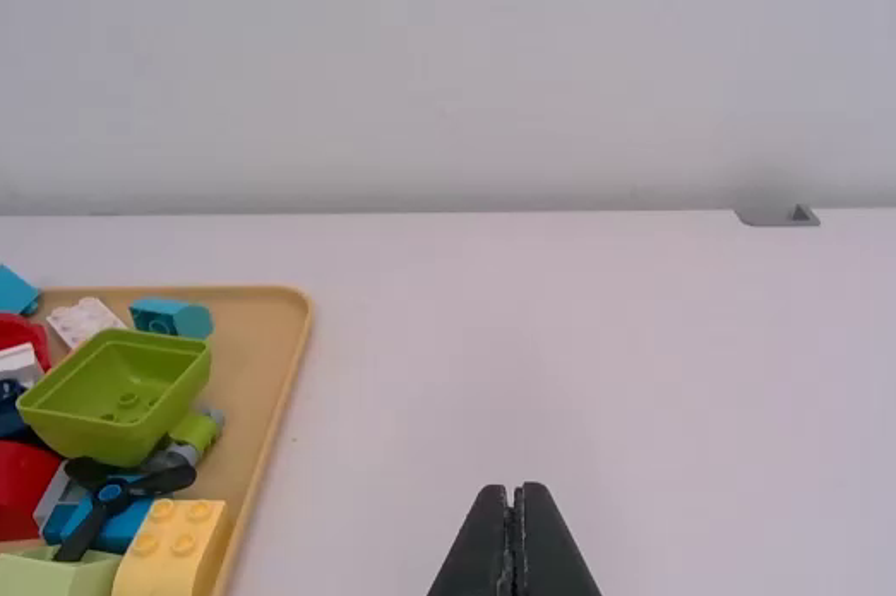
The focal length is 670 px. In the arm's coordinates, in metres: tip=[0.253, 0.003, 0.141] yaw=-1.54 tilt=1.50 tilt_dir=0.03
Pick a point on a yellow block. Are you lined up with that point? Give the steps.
Yellow block: at (172, 566)
Spot straight below the gripper: below the image
Offset right in the image ≈ -0.135 m
Offset up in the image ≈ 0.107 m
Image right, in the arm's axes = (cos(yaw), sin(yaw)) = (cos(-1.54), sin(-1.54)) = (0.031, -1.000)
Image up, in the arm's axes = (-sin(yaw), cos(yaw)) = (1.000, 0.031)
Move = offset right × image right + offset up × image up = -0.135 × (0.031, -1.000) + 0.107 × (1.000, 0.031) = (0.103, 0.138) m
New position = tip + move = (0.253, 0.003) + (0.103, 0.138) = (0.356, 0.141) m
Length of the move = √(0.103² + 0.138²) = 0.172 m
Lined up (within 0.02 m)? 0.172 ≥ 0.02, so no
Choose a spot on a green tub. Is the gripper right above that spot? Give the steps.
Green tub: at (122, 396)
Spot straight below the gripper: below the image
Offset right in the image ≈ -0.195 m
Offset up in the image ≈ 0.195 m
Image right, in the arm's axes = (cos(yaw), sin(yaw)) = (cos(-1.54), sin(-1.54)) = (0.031, -1.000)
Image up, in the arm's axes = (-sin(yaw), cos(yaw)) = (1.000, 0.031)
Move = offset right × image right + offset up × image up = -0.195 × (0.031, -1.000) + 0.195 × (1.000, 0.031) = (0.189, 0.201) m
New position = tip + move = (0.253, 0.003) + (0.189, 0.201) = (0.442, 0.204) m
Length of the move = √(0.189² + 0.201²) = 0.276 m
Lined up (within 0.02 m)? 0.276 ≥ 0.02, so no
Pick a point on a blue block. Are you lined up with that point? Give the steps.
Blue block: at (132, 526)
Spot straight below the gripper: below the image
Offset right in the image ≈ -0.159 m
Offset up in the image ≈ 0.125 m
Image right, in the arm's axes = (cos(yaw), sin(yaw)) = (cos(-1.54), sin(-1.54)) = (0.031, -1.000)
Image up, in the arm's axes = (-sin(yaw), cos(yaw)) = (1.000, 0.031)
Move = offset right × image right + offset up × image up = -0.159 × (0.031, -1.000) + 0.125 × (1.000, 0.031) = (0.120, 0.163) m
New position = tip + move = (0.253, 0.003) + (0.120, 0.163) = (0.373, 0.166) m
Length of the move = √(0.120² + 0.163²) = 0.202 m
Lined up (within 0.02 m)? 0.202 ≥ 0.02, so no
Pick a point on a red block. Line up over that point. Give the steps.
Red block: at (2, 492)
Spot straight below the gripper: below the image
Offset right in the image ≈ -0.219 m
Offset up in the image ≈ 0.137 m
Image right, in the arm's axes = (cos(yaw), sin(yaw)) = (cos(-1.54), sin(-1.54)) = (0.031, -1.000)
Image up, in the arm's axes = (-sin(yaw), cos(yaw)) = (1.000, 0.031)
Move = offset right × image right + offset up × image up = -0.219 × (0.031, -1.000) + 0.137 × (1.000, 0.031) = (0.130, 0.223) m
New position = tip + move = (0.253, 0.003) + (0.130, 0.223) = (0.383, 0.226) m
Length of the move = √(0.130² + 0.223²) = 0.258 m
Lined up to begin with (within 0.02 m)? 0.258 ≥ 0.02, so no
